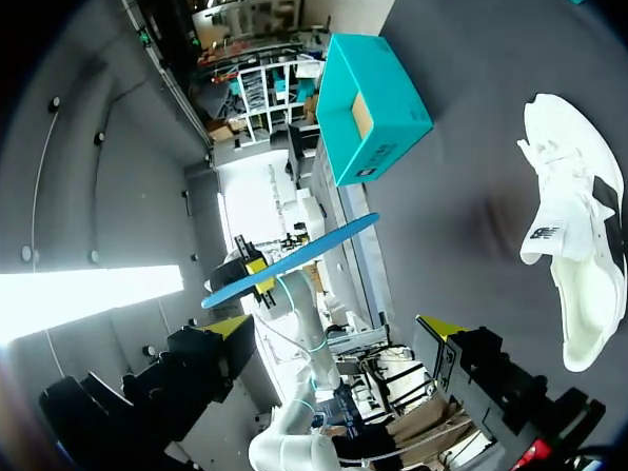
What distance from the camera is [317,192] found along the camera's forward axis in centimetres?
197.3

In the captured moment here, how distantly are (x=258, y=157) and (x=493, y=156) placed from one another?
5.03 m

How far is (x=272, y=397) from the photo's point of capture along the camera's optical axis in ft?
14.07

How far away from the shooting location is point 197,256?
4.52 m

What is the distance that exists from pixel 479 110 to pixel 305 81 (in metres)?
3.94

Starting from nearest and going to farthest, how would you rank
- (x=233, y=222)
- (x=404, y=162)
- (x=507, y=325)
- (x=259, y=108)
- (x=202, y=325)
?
1. (x=507, y=325)
2. (x=404, y=162)
3. (x=259, y=108)
4. (x=202, y=325)
5. (x=233, y=222)

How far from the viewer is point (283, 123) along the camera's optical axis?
447.2 cm

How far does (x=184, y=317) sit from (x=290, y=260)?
162.81 inches

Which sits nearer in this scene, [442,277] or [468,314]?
[468,314]

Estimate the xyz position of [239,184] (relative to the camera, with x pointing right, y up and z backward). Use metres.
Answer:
(-1.695, 1.137, -4.742)

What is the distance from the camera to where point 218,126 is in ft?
13.25

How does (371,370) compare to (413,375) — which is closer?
(371,370)

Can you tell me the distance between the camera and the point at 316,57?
2497 millimetres

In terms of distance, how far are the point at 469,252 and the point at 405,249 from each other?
274mm

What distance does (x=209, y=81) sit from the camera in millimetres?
2472

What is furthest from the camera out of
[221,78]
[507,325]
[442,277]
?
[221,78]

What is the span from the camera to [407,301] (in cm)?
69.0

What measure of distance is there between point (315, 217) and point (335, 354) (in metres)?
1.35

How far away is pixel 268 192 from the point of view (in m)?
4.70

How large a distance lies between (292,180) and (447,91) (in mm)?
4497

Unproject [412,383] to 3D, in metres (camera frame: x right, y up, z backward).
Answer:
(1.374, -2.156, -2.460)

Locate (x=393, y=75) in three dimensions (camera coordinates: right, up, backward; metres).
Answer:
(0.159, 0.343, -0.358)

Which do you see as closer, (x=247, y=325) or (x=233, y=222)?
(x=247, y=325)
